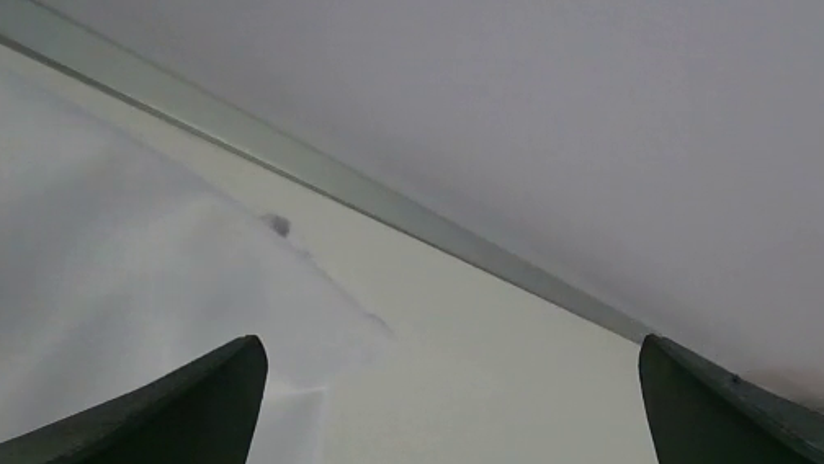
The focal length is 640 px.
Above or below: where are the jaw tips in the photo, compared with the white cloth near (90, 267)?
Below
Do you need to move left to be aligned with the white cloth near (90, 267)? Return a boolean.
True
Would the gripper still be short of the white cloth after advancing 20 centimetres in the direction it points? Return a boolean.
False
